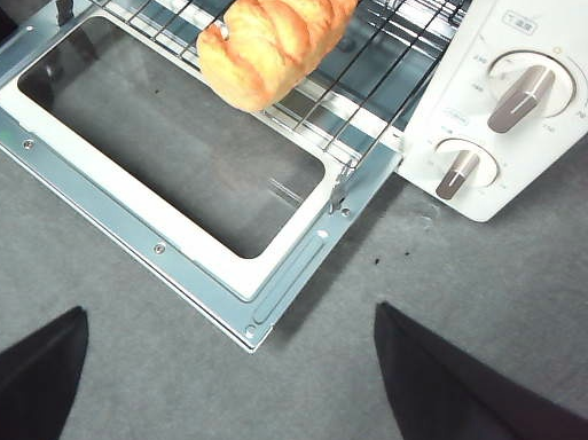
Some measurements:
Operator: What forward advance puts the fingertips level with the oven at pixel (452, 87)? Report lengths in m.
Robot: Roughly 0.163 m.
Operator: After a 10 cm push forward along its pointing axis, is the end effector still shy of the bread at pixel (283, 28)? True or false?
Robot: True.
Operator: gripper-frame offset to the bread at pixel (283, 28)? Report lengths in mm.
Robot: 30 mm right; 56 mm up; 204 mm forward.
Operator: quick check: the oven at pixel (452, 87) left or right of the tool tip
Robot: Right.
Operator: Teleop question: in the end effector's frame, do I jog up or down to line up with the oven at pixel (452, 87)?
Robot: Up.
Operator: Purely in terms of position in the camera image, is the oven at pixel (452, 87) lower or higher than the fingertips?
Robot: Higher.
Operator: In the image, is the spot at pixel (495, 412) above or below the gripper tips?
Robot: Below.
